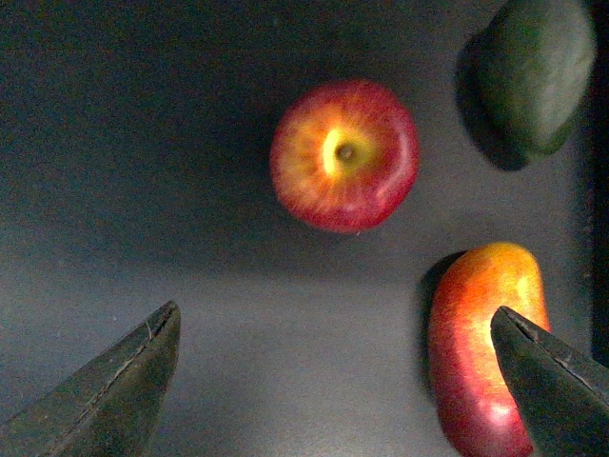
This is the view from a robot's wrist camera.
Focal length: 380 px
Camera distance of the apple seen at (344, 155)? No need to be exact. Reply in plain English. I'd estimate 18 centimetres.
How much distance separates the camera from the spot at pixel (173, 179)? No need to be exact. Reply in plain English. The spot at pixel (173, 179) sits about 24 centimetres away.
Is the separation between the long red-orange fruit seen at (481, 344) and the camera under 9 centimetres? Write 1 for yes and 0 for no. 0
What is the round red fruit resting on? The round red fruit is on a dark, flat surface.
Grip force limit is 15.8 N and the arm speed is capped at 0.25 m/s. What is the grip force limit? 15.8 N
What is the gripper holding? The gripper does not appear to be holding anything.
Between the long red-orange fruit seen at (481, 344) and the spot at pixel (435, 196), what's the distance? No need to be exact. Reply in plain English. It's about 9 centimetres.
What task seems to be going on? Picking up fruit
